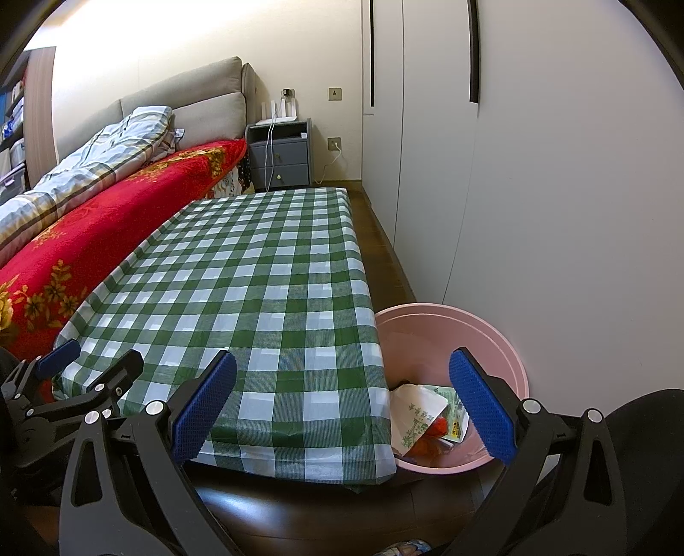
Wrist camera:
[request] What distance separates the spot at (x=210, y=116) from the camera, in meters?
[reply] 1.092
[request] Check whether the pink bin at pixel (x=491, y=350) lies at a greater depth than the spot at (x=260, y=74).
[reply] Nope
[request] How much distance lies between the pink bin at pixel (x=491, y=350) and the spot at (x=457, y=491), point to point, in meters?
[reply] 0.262
[request] Are the camera and the spot at (x=393, y=475) separated by more than 0.4 m?
[reply] Nope
[request] between the spot at (x=370, y=249) and the spot at (x=550, y=185) which is further from camera
[reply] spot at (x=370, y=249)
[request] Measure the straight-line distance from the spot at (x=260, y=74) to the spot at (x=393, y=475). [meters]
[reply] 1.874
